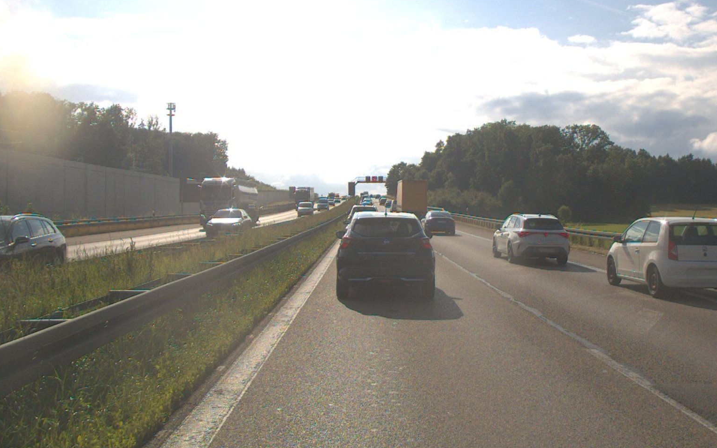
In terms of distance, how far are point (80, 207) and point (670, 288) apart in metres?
61.5

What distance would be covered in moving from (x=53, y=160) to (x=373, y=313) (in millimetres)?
55957

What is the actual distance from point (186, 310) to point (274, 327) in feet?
4.39

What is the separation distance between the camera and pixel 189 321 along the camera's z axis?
853 cm

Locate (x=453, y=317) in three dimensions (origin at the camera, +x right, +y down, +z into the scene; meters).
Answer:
(1.37, 1.29, 10.95)

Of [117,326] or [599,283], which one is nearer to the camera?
[117,326]

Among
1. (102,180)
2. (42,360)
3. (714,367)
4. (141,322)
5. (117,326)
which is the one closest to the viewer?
(42,360)

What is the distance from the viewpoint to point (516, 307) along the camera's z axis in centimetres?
1198

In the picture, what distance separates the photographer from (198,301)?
9.34 m

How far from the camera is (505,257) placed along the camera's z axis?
2496cm

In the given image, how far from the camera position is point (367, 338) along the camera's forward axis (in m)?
9.20

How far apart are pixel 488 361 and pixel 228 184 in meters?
53.6

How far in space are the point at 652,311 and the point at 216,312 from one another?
6.82 metres

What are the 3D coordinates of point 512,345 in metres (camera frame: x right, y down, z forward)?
(1.77, 1.33, 8.65)

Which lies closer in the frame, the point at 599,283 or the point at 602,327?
the point at 602,327

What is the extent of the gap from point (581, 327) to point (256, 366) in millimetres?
4711

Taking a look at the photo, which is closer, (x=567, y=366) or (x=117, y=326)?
(x=117, y=326)

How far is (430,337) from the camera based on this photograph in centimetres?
918

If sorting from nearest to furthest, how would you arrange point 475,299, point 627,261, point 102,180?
point 475,299 < point 627,261 < point 102,180

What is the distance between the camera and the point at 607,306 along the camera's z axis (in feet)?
41.5

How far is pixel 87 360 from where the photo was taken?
5803 millimetres

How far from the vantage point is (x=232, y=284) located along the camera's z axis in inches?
464

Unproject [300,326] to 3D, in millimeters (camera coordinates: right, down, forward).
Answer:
(-760, 1291, 10089)
